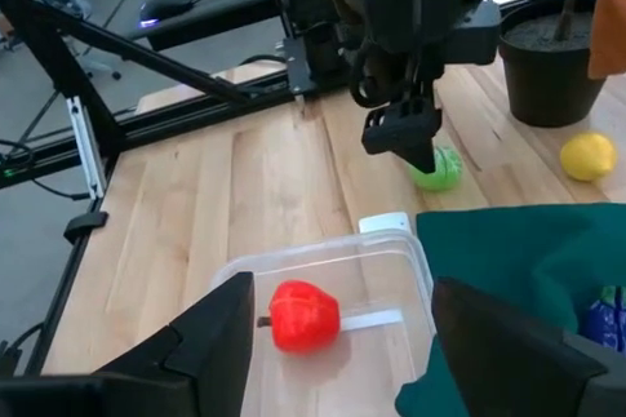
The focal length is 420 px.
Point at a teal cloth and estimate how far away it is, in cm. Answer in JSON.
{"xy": [540, 254], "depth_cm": 35.3}
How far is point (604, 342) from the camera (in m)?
0.267
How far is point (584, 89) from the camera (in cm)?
41.8
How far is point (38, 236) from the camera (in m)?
1.968
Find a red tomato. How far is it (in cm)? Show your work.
Pixel: (305, 313)
Edge pixels: (301, 282), (307, 352)
Size in pixels = sqrt((307 - 301)**2 + (352 - 282)**2) = 70 px
True size ~ 5.5 cm
Distance = focal length * true size / size in pixels = 420 * 5.5 / 70 = 33.0 cm
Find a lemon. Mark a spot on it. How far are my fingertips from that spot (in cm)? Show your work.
Where the fingertips would meet: at (340, 294), depth ~ 10.9 cm
Lemon: at (589, 151), depth ~ 37.9 cm
Ahead = object depth - fingertip depth = 37.9 - 10.9 = 27.0 cm
Right of the fingertips ~ 25.2 cm
Down from the fingertips ~ -8.3 cm
Total distance = sqrt(ahead**2 + right**2 + down**2) = sqrt(27.0**2 + 25.2**2 + (-8.3)**2) = 37.9 cm
